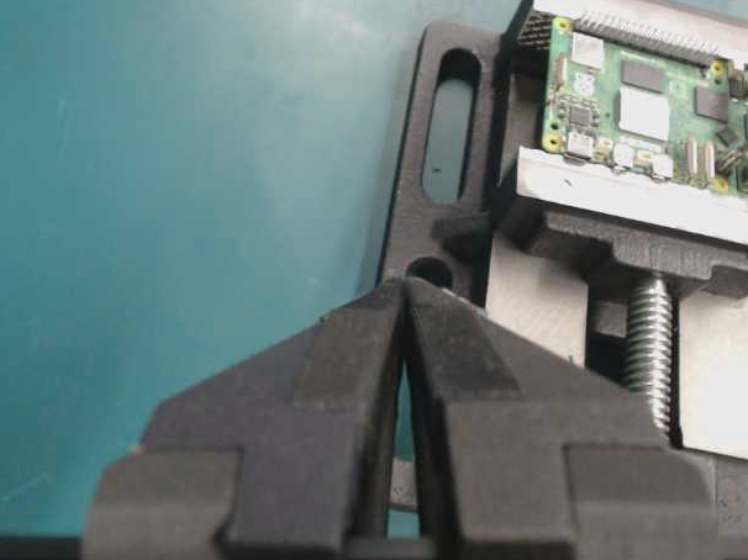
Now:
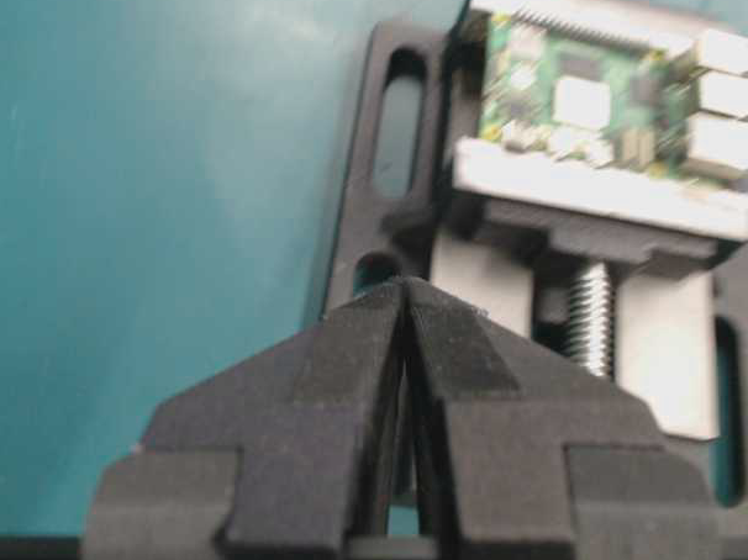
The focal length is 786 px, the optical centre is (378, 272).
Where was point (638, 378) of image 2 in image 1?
[697, 398]
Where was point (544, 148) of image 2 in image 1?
[606, 159]
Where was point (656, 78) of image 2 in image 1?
[719, 91]
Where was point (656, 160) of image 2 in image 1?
[718, 176]
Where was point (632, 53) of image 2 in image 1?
[696, 65]
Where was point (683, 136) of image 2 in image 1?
[746, 152]
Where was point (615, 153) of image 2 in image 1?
[677, 167]
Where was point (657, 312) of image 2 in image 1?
[714, 331]
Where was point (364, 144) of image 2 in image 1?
[415, 148]
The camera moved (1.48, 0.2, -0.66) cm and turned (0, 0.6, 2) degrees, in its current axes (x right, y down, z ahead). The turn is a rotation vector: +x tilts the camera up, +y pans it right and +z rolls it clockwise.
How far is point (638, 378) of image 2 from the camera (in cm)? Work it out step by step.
Same point in image 1: (697, 398)
Lens distortion: small
With the camera's turn undone = (697, 398) rotated by (0, -0.6, -2) degrees = (692, 386)
Shift in x = 692 - 638 = 54 px
Pixels from centre = 692 - 378 = 314 px
Depth = (focal length · move right - pixels from centre · move ahead) / shift = (786 · 1.48 - 314 · (-0.66)) / 54 = (1163.28 - (-207.24)) / 54 = 1370.52 / 54 = 25.4 cm
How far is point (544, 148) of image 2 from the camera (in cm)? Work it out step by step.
Same point in image 1: (606, 159)
Lens distortion: small
With the camera's turn undone = (606, 159) rotated by (0, -0.6, -2) degrees = (593, 152)
Shift in x = 593 - 544 = 49 px
Pixels from centre = 593 - 378 = 215 px
Depth = (focal length · move right - pixels from centre · move ahead) / shift = (786 · 1.48 - 215 · (-0.66)) / 49 = (1163.28 - (-141.9)) / 49 = 1305.18 / 49 = 26.6 cm
